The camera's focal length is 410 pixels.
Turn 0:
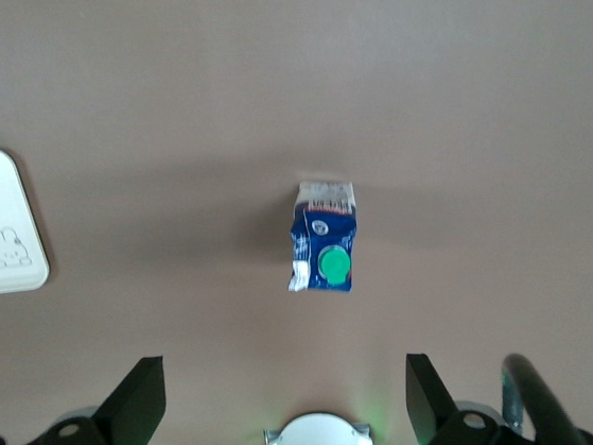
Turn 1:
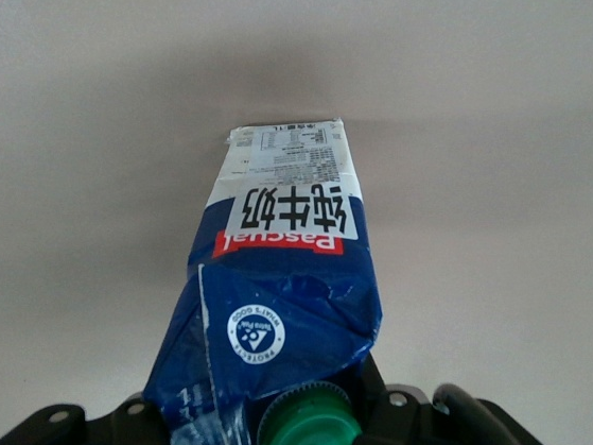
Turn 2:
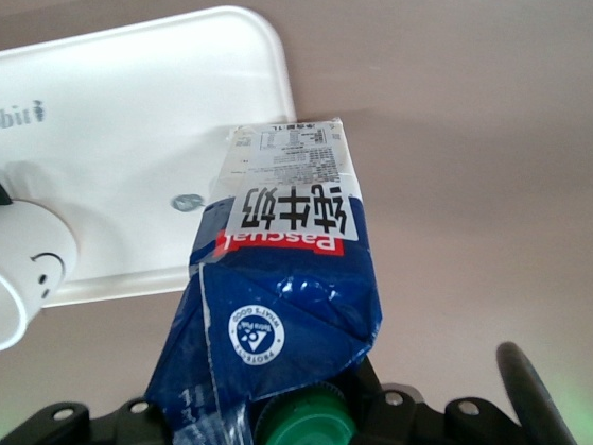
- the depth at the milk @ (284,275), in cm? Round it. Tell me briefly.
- Approximately 13 centimetres.
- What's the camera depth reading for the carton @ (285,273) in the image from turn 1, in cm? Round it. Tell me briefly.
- Close to 13 centimetres.
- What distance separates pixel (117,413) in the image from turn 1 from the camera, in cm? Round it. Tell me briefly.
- Somewhere near 11 centimetres.
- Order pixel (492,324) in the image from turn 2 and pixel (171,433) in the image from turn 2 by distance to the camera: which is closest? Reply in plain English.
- Pixel (171,433) in the image from turn 2, by the look of it.
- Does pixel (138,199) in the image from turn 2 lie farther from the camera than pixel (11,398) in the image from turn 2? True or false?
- false
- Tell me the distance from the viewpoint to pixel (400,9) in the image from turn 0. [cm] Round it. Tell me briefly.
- 51 centimetres.
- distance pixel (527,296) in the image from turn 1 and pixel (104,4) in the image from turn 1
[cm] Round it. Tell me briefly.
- ~38 centimetres
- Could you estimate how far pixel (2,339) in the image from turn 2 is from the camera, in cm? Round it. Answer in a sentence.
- I'd estimate 31 centimetres.
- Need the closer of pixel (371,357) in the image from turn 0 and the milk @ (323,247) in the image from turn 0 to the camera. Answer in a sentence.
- It's the milk @ (323,247) in the image from turn 0.
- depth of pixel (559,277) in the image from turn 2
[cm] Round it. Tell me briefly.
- Depth: 37 centimetres.
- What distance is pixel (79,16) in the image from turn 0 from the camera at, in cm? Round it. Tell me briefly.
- Around 54 centimetres.
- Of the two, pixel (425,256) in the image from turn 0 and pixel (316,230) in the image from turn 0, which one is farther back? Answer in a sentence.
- Pixel (425,256) in the image from turn 0 is deeper.
